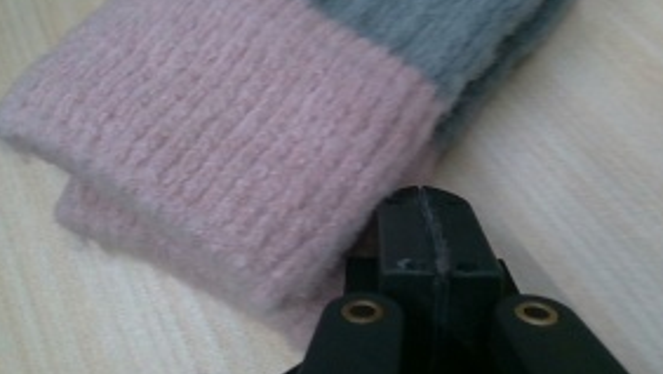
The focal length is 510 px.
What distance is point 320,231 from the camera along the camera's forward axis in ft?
0.317

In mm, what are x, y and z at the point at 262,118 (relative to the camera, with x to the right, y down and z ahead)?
(-15, -15, 112)

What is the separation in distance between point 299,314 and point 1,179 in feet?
0.330

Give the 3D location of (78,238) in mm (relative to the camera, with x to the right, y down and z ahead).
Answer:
(-66, 14, 138)

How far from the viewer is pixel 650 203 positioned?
0.111m

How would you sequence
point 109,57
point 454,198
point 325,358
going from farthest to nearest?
point 109,57 → point 454,198 → point 325,358

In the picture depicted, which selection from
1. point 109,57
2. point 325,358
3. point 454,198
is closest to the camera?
point 325,358

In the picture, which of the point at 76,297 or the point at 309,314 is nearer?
the point at 309,314

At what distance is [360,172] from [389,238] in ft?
0.073

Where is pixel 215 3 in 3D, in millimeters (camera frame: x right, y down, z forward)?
(-27, -43, 123)

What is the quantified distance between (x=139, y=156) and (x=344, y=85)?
46 mm

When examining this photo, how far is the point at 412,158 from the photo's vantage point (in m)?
0.098

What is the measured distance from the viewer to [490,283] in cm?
7.1

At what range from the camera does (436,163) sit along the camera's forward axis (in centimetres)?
12.4

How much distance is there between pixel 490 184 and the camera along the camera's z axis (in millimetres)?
120

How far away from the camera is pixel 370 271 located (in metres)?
0.085

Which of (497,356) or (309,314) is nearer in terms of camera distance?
(497,356)

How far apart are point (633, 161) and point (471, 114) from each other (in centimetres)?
4.0

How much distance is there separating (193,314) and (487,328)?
0.251 ft

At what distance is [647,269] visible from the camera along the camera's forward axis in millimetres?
107

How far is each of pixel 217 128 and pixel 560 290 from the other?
8.3cm

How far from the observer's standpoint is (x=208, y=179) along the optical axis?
108mm

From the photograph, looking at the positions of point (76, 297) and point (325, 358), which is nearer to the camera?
point (325, 358)
